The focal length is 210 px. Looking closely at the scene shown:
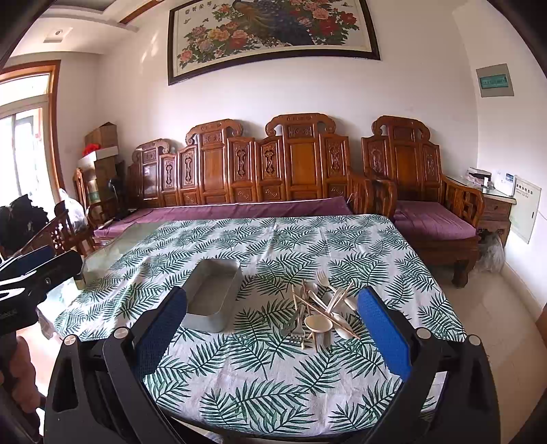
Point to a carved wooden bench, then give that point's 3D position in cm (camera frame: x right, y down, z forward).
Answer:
(267, 164), at (-3.9, -50.2, 153.6)

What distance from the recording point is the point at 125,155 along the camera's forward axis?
177.3 centimetres

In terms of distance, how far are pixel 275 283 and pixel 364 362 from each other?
0.304 m

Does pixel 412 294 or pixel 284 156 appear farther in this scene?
pixel 284 156

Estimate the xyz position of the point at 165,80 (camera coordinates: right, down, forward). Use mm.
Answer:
(-1008, -1424, 1420)

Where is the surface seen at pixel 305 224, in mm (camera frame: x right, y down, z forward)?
(135, -27, 864)

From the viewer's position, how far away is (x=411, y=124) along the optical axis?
4.012 ft

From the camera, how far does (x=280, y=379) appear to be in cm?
29.2

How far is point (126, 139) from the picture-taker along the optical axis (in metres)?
1.705

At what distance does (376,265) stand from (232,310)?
41.3 cm

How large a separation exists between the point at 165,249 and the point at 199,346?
51.5 cm

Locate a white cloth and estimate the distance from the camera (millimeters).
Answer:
(273, 375), 300 millimeters

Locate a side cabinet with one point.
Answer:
(495,204)

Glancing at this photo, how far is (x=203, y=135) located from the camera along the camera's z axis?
5.127 ft

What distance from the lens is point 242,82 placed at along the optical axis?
1378 mm

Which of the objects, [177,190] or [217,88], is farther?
[177,190]

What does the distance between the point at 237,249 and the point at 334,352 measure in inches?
19.16

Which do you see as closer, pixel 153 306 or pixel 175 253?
pixel 153 306

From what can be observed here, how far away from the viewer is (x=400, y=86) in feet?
3.778

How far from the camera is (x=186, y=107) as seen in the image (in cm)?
151.8
